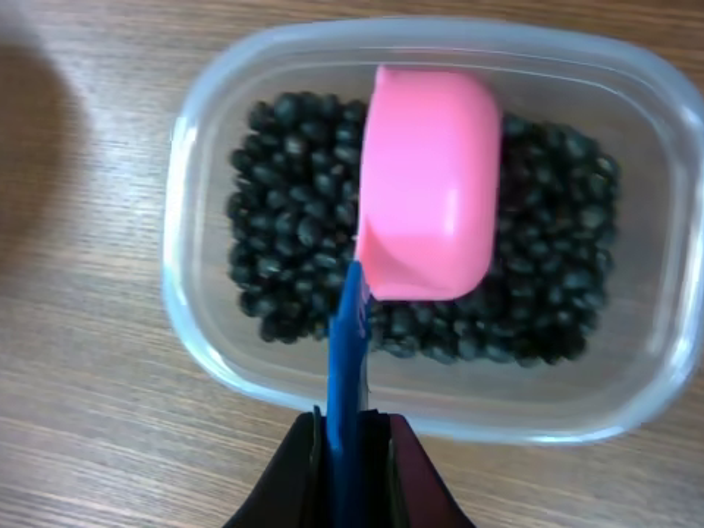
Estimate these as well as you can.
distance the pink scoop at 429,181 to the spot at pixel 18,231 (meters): 0.222
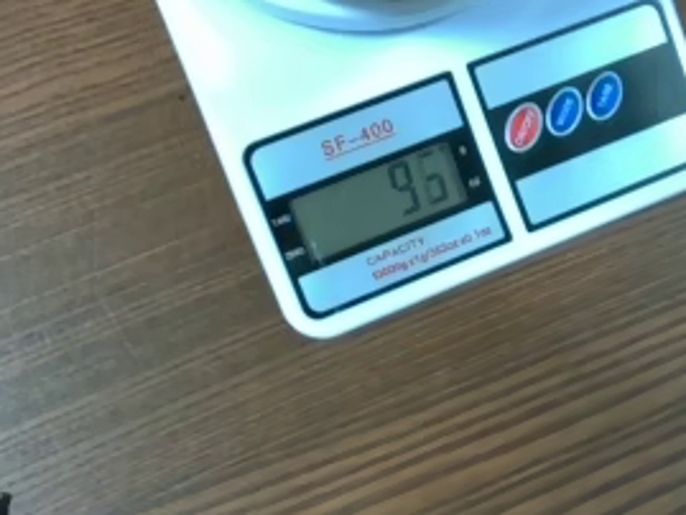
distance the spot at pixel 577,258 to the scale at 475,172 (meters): 0.050
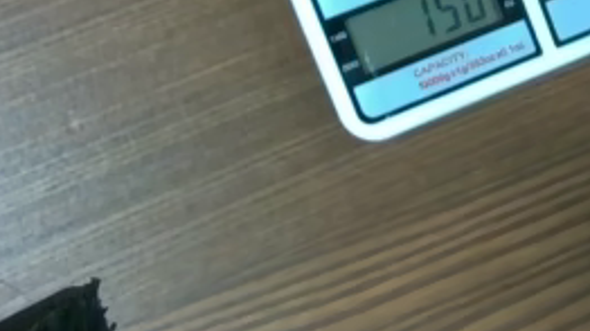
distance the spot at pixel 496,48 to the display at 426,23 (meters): 0.026
